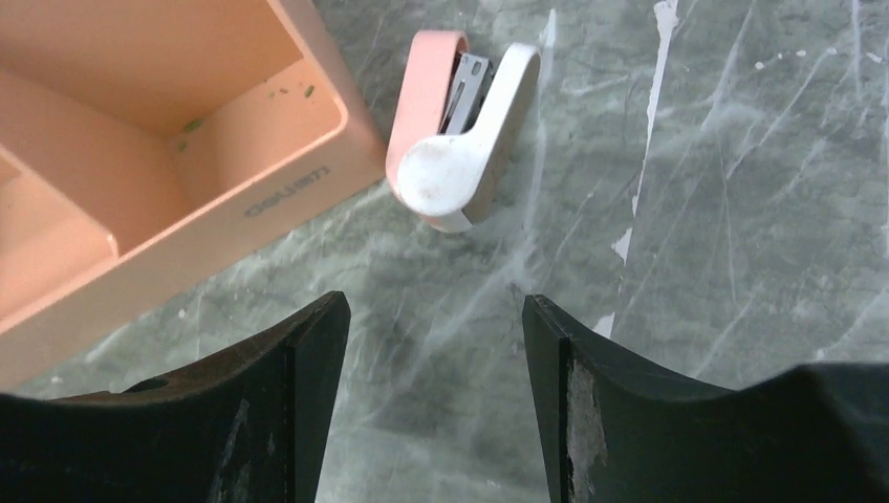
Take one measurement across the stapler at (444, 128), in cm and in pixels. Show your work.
Physical span: about 3.9 cm
Opposite edges: (395, 117), (513, 144)
Apparent span = sqrt((513 - 395)^2 + (144 - 117)^2) = 121 px
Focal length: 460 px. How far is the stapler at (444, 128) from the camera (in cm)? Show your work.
Depth = focal length * physical span / apparent span = 460 * 3.9 / 121 = 14.8 cm
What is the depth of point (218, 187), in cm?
17.8
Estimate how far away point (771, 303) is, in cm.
14.1
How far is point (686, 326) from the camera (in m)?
0.145
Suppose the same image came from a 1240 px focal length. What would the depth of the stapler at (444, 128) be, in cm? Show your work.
Depth = focal length * physical span / apparent span = 1240 * 3.9 / 121 = 40.0 cm
